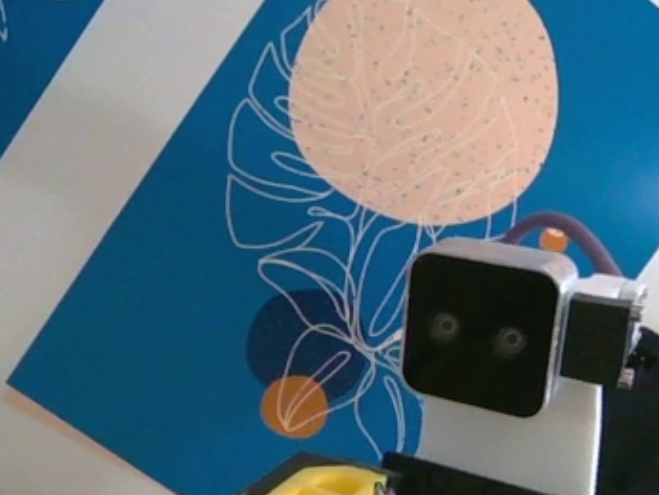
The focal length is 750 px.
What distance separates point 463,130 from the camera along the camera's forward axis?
0.670m

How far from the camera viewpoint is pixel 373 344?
687 millimetres

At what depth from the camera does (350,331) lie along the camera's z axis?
687 mm

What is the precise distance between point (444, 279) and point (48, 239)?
1.844 ft

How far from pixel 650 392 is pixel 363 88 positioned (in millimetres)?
466

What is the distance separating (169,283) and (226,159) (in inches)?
4.84

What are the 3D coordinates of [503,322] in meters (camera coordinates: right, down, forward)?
(0.045, 0.019, 0.193)

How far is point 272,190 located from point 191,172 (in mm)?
72

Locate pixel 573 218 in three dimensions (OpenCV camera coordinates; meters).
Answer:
(0.223, -0.026, 0.674)

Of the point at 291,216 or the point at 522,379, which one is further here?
the point at 291,216

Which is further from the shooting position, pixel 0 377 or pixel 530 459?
pixel 0 377

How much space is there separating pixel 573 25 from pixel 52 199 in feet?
1.597

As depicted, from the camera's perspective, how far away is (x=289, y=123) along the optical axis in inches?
26.49

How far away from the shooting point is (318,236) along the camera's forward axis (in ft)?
2.233

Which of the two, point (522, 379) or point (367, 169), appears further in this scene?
point (367, 169)

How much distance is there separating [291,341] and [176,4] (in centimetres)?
31.1

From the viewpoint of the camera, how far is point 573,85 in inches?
26.16

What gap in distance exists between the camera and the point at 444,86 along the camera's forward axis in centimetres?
66.7

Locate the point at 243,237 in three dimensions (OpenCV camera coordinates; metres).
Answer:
(-0.076, -0.008, 0.682)

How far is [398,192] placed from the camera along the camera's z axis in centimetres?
67.6

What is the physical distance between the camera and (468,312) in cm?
19.7
